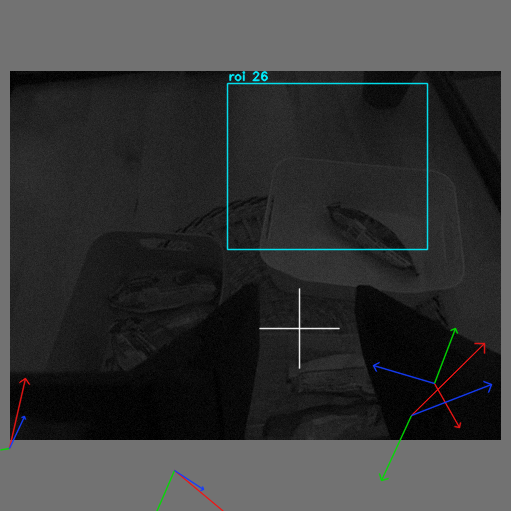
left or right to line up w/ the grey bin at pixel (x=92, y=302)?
left
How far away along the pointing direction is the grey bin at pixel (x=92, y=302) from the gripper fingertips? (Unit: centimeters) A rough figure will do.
approximately 21 centimetres
